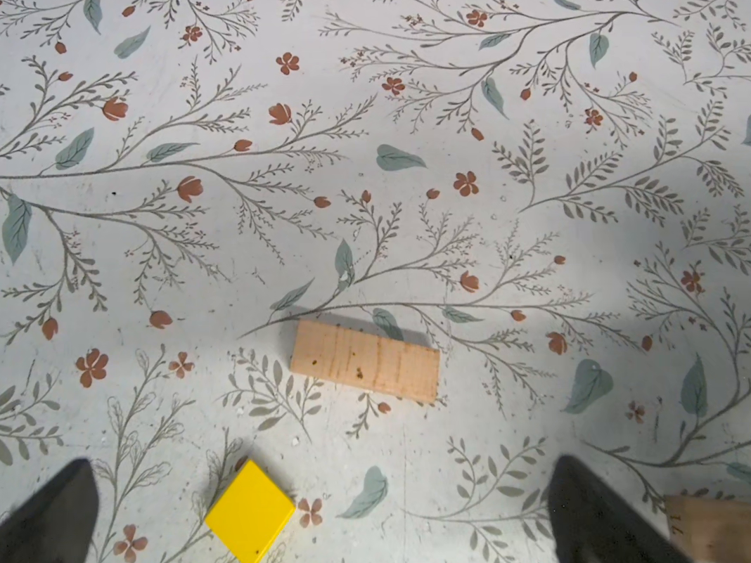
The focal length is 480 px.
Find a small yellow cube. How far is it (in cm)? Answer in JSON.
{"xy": [248, 517], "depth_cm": 21.3}
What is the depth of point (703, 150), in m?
0.323
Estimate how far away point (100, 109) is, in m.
0.306
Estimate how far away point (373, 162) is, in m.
0.304
